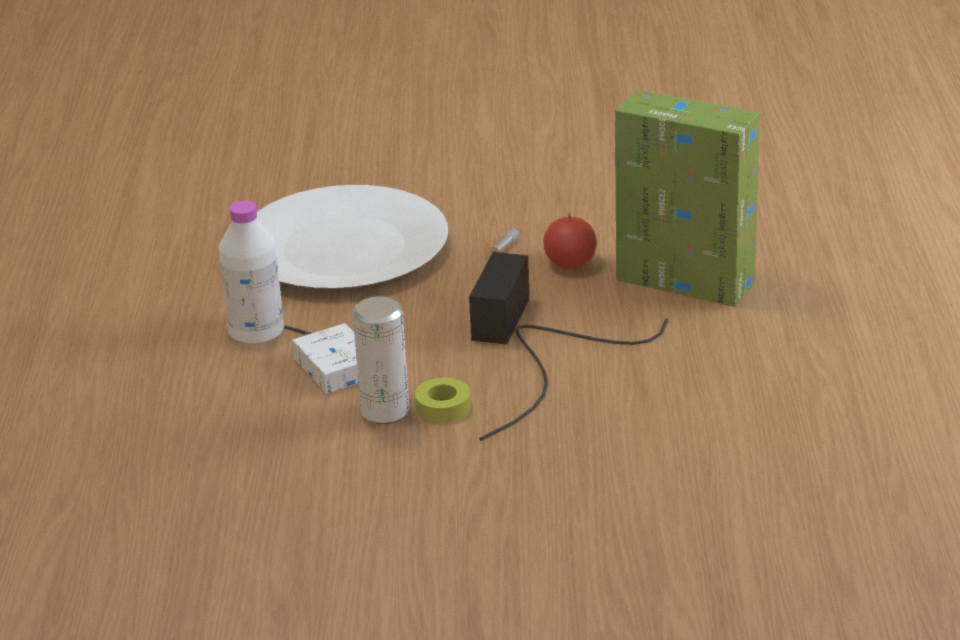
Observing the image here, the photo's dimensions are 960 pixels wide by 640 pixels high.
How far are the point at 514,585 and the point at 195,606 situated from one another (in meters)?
0.31

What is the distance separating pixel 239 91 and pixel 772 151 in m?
0.76

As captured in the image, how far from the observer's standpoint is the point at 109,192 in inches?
113.51

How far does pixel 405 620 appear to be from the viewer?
2.11 meters

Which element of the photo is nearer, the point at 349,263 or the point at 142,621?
the point at 142,621

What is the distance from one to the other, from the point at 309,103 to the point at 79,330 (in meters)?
0.63

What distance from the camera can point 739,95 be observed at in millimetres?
3055

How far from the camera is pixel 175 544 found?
7.308 feet

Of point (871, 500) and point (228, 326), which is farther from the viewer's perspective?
point (228, 326)

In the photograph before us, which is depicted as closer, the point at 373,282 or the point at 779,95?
the point at 373,282

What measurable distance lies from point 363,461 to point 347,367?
5.89 inches

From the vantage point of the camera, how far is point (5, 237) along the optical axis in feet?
9.15

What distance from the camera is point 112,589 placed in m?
2.17

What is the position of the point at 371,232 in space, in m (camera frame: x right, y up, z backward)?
(-0.135, 0.109, -2.755)

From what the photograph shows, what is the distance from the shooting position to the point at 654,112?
251.4cm

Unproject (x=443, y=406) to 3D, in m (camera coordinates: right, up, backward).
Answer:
(-0.039, -0.093, -2.388)

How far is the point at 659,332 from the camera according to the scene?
8.293ft
